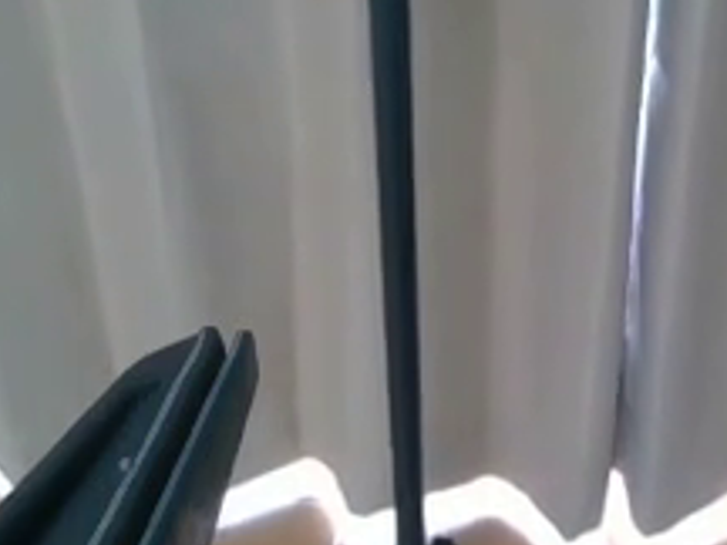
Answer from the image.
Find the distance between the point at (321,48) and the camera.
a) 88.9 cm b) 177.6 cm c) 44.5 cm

a

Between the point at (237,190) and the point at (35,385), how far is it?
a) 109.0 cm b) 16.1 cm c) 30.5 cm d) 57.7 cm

c

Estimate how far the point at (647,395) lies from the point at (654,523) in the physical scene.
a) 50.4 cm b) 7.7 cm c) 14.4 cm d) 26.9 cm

c

